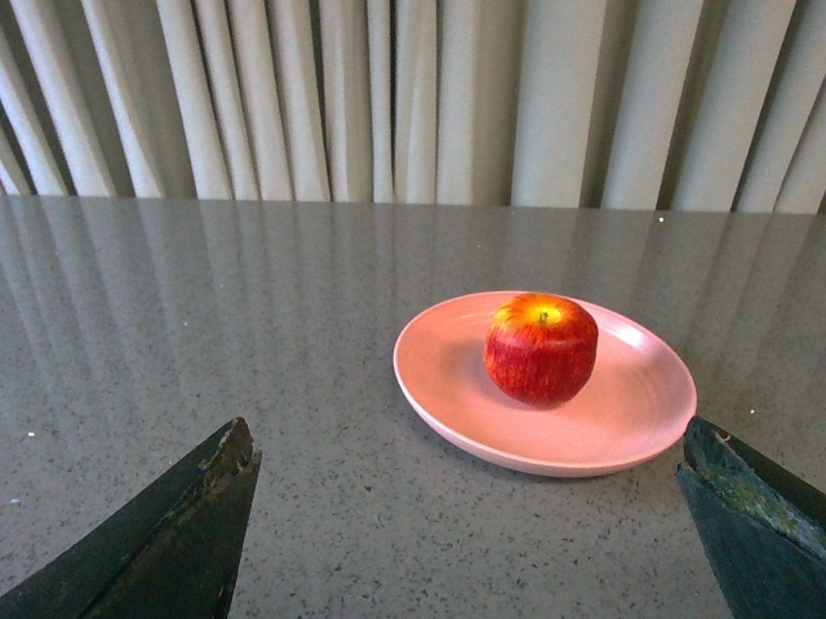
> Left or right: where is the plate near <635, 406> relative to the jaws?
right
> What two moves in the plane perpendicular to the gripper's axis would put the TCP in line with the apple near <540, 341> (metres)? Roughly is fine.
right: 0.07 m and down: 0.09 m
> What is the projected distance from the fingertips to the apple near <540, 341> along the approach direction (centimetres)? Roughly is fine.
18 cm
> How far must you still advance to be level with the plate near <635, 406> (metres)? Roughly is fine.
0.18 m
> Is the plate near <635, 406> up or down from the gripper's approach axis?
down
